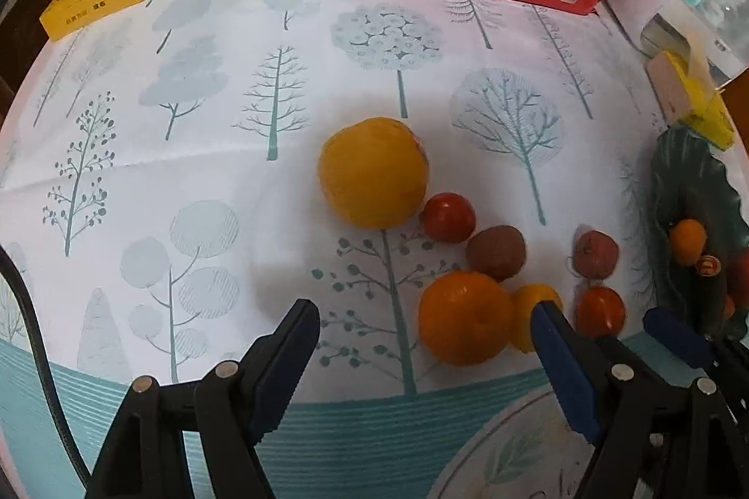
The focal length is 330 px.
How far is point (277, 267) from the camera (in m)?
0.154
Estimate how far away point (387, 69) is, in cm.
20.9
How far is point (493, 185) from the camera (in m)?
0.199
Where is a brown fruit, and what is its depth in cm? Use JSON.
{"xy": [497, 248], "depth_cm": 15.6}
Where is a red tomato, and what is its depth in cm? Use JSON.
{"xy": [447, 217], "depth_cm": 16.2}
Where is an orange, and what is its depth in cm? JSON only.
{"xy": [465, 318], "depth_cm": 13.3}
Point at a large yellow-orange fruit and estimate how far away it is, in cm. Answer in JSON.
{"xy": [374, 165], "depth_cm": 13.4}
